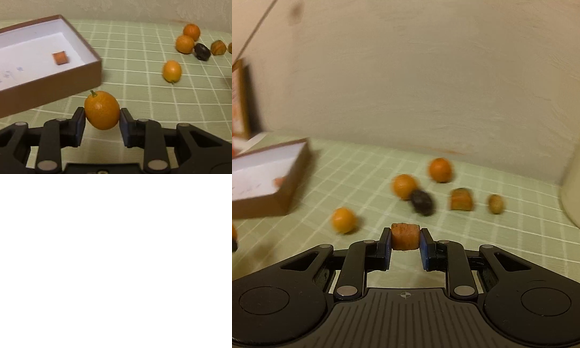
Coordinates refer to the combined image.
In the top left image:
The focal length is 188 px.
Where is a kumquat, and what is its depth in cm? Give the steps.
Pixel: (102, 110)
Edge pixels: (101, 130), (102, 90)
Apparent size = sqrt((102 - 101)^2 + (130 - 90)^2) = 40 px
Real size: about 3.2 cm
Depth = focal length * real size / apparent size = 188 * 3.2 / 40 = 15.0 cm
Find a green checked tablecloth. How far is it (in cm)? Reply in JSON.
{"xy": [133, 88], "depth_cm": 28.1}
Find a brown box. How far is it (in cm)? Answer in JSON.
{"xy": [7, 98], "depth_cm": 21.3}
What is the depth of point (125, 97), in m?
0.264
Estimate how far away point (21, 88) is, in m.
0.215
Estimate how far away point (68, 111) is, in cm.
24.2
